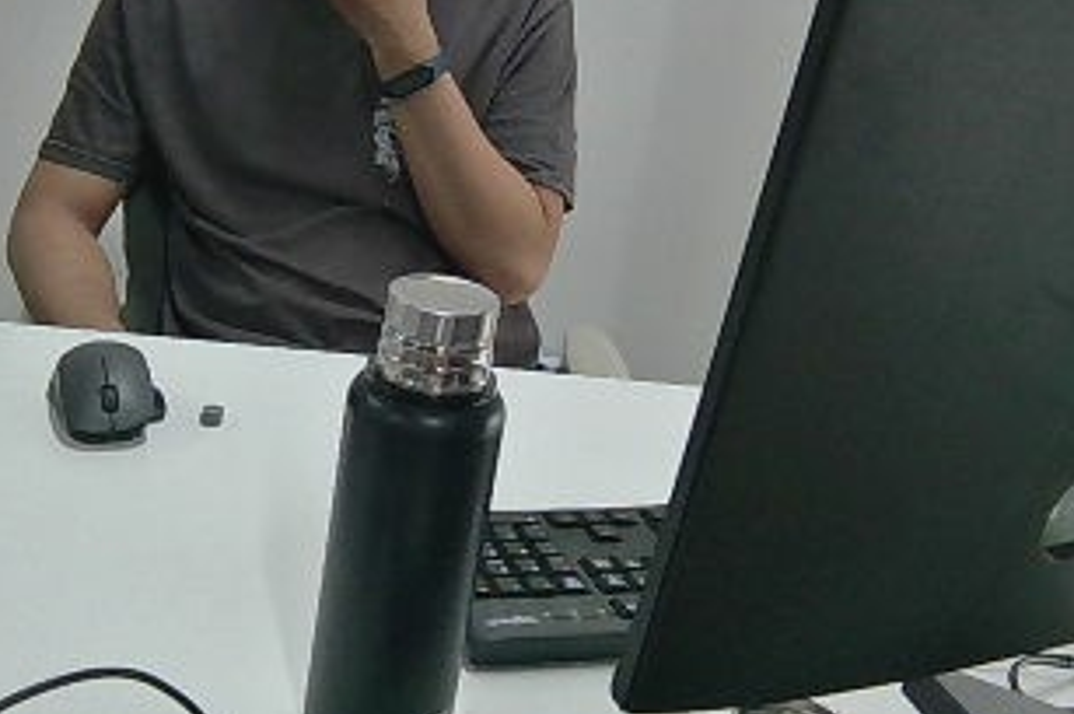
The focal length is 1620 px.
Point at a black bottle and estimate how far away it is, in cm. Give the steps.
Position in the image: (421, 435)
Edge pixels: (332, 510), (477, 534)
Size in the image = sqrt((477 - 332)^2 + (534 - 510)^2) = 147 px
True size: about 6.4 cm
Depth = focal length * true size / size in the image = 1620 * 6.4 / 147 = 70.5 cm
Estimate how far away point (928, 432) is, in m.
0.569
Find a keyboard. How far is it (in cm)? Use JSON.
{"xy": [561, 575], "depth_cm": 89.8}
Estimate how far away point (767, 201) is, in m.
0.494
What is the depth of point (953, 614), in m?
0.630
